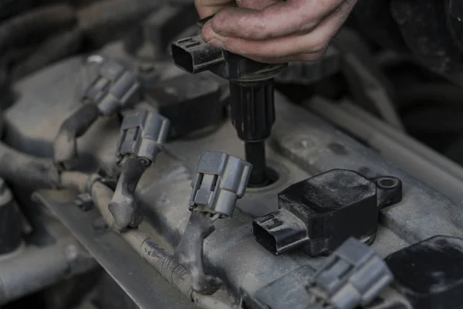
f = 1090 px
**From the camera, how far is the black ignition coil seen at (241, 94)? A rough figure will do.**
63 cm

